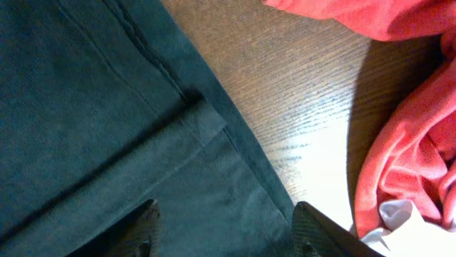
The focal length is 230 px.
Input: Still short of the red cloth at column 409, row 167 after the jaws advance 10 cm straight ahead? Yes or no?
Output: No
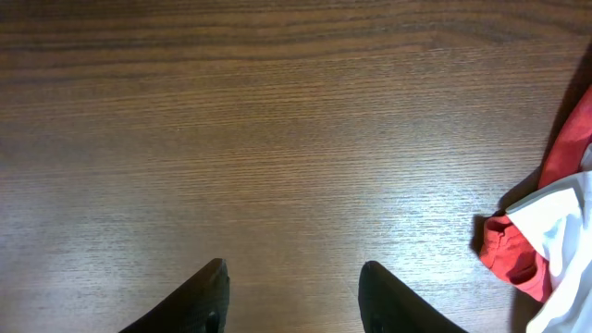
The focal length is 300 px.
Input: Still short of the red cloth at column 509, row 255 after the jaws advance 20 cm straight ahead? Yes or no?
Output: No
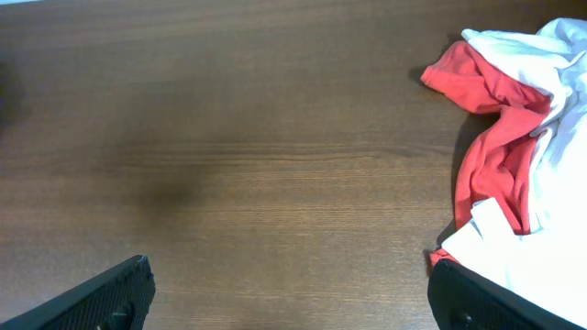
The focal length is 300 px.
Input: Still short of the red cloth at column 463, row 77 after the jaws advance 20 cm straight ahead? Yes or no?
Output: Yes
